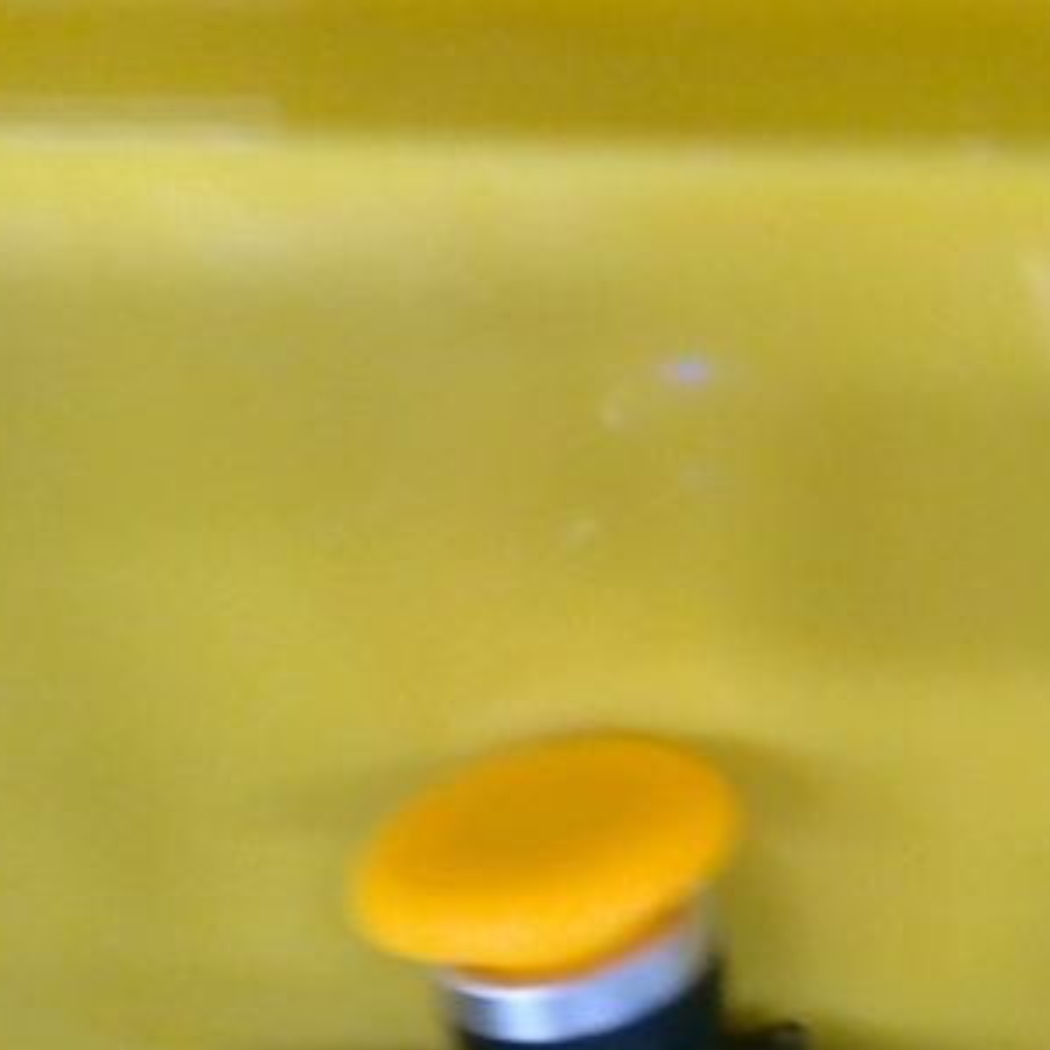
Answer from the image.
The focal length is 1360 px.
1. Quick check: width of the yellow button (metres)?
0.039
